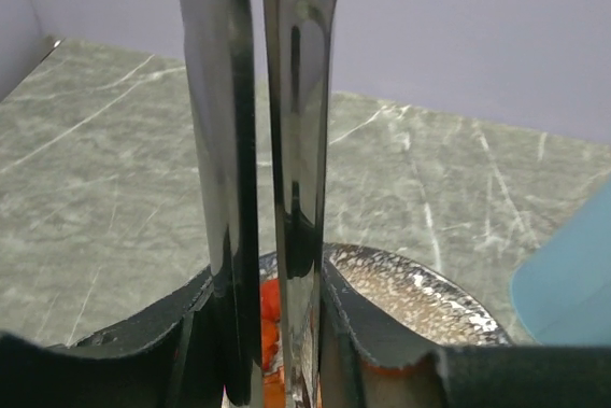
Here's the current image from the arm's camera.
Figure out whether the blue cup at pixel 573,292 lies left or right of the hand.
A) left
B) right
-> B)
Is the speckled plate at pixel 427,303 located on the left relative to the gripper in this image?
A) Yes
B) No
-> B)
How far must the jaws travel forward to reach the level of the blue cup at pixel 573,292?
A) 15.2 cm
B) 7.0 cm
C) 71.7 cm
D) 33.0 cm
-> B)
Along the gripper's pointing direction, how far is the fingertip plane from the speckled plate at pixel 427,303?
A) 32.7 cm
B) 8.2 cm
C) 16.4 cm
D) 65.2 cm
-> B)
